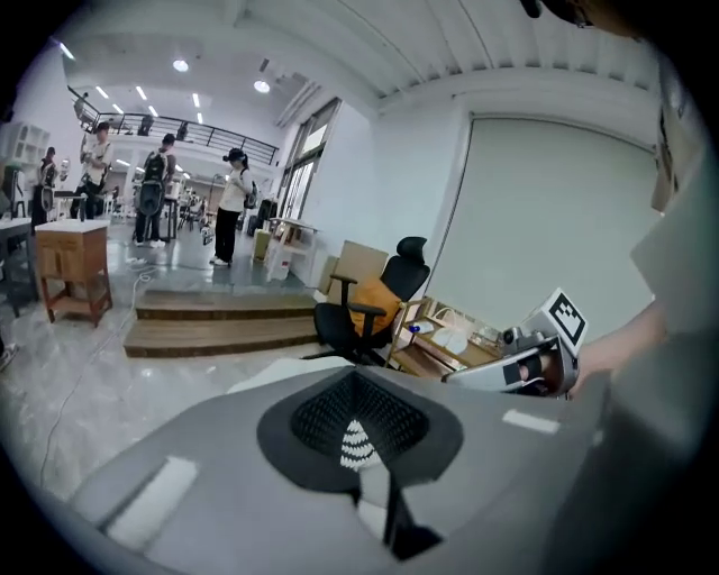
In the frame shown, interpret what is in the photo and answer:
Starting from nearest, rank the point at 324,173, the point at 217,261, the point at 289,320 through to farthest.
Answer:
the point at 289,320 → the point at 217,261 → the point at 324,173

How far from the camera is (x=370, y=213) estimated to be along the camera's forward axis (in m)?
1.71

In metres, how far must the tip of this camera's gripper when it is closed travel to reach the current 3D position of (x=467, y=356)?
0.88

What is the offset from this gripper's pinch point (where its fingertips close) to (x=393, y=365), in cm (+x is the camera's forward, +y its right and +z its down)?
(118.6, 30.3, 62.2)

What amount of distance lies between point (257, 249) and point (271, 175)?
187.39 inches

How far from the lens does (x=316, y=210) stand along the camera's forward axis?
2.57 meters

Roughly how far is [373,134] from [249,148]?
5803 millimetres

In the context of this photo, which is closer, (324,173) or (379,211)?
(379,211)

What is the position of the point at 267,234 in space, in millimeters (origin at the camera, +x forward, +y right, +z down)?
(2533, -1437, -812)

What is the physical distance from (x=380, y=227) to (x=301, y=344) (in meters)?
1.35

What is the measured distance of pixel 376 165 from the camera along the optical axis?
5.433 feet

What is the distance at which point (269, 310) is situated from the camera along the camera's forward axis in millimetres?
1518

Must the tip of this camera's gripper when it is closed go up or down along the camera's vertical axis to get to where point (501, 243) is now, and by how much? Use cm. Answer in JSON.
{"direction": "up", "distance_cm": 35.3}

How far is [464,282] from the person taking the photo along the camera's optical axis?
1206 mm

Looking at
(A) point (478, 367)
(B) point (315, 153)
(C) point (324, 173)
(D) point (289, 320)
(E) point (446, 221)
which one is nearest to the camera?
(A) point (478, 367)

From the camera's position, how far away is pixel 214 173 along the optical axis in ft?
13.72

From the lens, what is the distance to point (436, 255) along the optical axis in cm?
137.8

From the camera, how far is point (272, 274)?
76.11 inches

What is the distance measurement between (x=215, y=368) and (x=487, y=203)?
233.8cm

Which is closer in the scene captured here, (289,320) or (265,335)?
(265,335)

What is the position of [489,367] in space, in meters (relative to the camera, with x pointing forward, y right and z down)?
(0.113, 0.113, 0.071)

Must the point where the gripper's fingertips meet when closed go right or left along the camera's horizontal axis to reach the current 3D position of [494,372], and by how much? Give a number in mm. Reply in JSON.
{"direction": "right", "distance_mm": 108}

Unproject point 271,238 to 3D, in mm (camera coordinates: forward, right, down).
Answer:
(2391, -1292, -691)

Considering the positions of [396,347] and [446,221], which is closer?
[396,347]

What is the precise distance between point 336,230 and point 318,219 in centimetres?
57.7

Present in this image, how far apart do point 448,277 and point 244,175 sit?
7.945 ft

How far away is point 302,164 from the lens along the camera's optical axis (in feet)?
13.19
